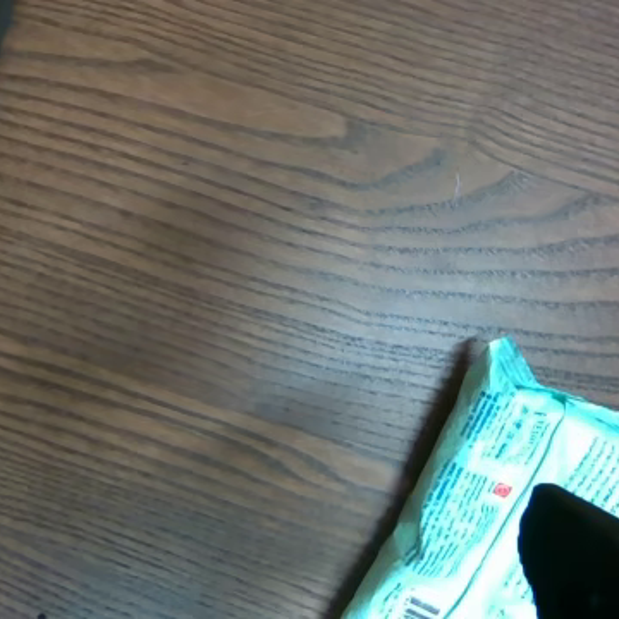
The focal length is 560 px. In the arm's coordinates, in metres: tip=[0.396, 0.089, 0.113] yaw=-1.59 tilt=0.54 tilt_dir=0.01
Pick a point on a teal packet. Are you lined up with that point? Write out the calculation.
Teal packet: pixel (528, 437)
Where the gripper would land: (251, 424)
Gap right in the picture: about 0.091 m
Gap up in the picture: about 0.000 m
Picture right, in the arm's axes = (cos(yaw), sin(yaw)) = (cos(-1.59), sin(-1.59)) = (-0.019, -1.000)
Picture up, in the arm's axes = (-sin(yaw), cos(yaw)) = (1.000, -0.019)
Move = gap right * picture right + gap up * picture up = 0.091 * (-0.019, -1.000) + 0.000 * (1.000, -0.019) = (-0.002, -0.091) m
Goal = tip + move = (0.396, 0.089) + (-0.002, -0.091) = (0.394, -0.002) m
Length of the move = sqrt((-0.002)^2 + (-0.091)^2) = 0.091 m
Lined up (within 0.02 m)? 0.091 >= 0.02, so no
